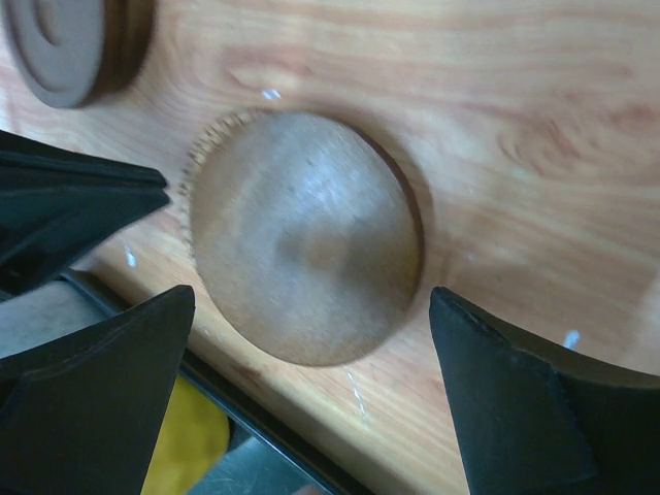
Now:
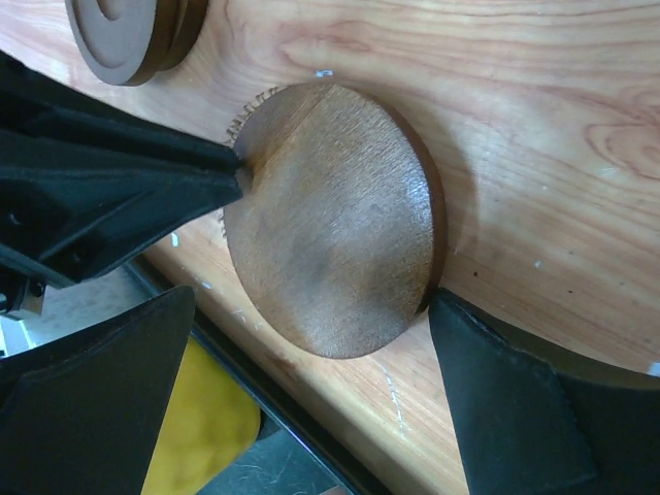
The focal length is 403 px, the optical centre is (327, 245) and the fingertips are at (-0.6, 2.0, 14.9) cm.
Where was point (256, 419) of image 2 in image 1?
[225, 430]
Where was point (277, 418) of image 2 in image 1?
[246, 424]
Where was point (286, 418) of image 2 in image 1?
[255, 423]
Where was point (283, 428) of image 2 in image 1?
[252, 434]
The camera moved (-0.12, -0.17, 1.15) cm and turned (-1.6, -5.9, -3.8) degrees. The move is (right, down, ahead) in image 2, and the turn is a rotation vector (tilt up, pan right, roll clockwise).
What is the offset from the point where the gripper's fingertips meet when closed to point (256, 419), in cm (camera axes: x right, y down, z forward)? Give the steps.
Match in image 1: (225, 430)
Lens distortion: small, but there's too little parallax to triangulate reliably
Estimated depth ≈ 23.5 cm
Right of the camera ≈ -4.2 cm
Down from the camera ≈ 10.3 cm
From the fingertips = (right, down, depth) − fingertips = (-4.2, 10.3, 23.5) − (-0.6, 2.0, 14.9) = (-3.6, 8.3, 8.6) cm
Between the fingers? no
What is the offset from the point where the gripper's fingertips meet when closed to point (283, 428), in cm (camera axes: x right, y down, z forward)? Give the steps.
Match in image 1: (252, 434)
Lens distortion: small
Corrected for the turn = (252, 434) rotated by (1.6, 5.9, 3.8) degrees = (283, 414)
Shift in y = 414 − 428 = -14 px
Pixels from centre = 414 − 245 = 169 px
Depth = (focal length × move down − pixels from centre × move ahead) / shift = (403 × (-0.17) − 169 × 1.15) / (-14) = (-68.51 − 194.35) / (-14) = -262.86 / (-14) = 18.8 cm
Right of the camera = (x − centre x) × depth / focal length = (283 − 327) × 18.8 / 403 = -2.1 cm
Down from the camera = (y − centre y) × depth / focal length = (428 − 245) × 18.8 / 403 = 8.5 cm
From the fingertips = (right, down, depth) − fingertips = (-2.1, 8.5, 18.8) − (-0.6, 2.0, 14.9) = (-1.5, 6.5, 3.9) cm
Between the fingers? no
